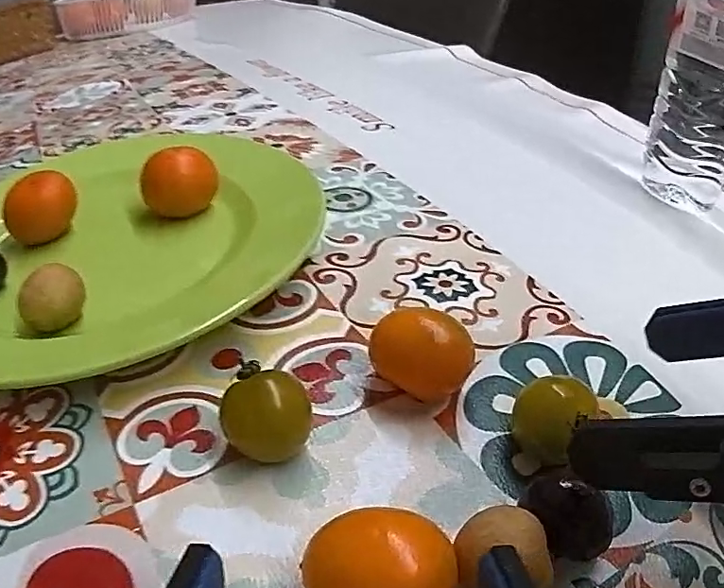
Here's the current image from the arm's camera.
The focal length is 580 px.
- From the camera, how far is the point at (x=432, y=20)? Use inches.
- 29.3 inches
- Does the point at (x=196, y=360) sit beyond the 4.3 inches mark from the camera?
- Yes
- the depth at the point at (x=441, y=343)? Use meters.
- 0.185 meters
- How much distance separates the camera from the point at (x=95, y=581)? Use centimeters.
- 13.4 centimeters
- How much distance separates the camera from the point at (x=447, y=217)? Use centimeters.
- 30.4 centimeters
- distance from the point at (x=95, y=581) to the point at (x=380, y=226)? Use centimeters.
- 21.2 centimeters
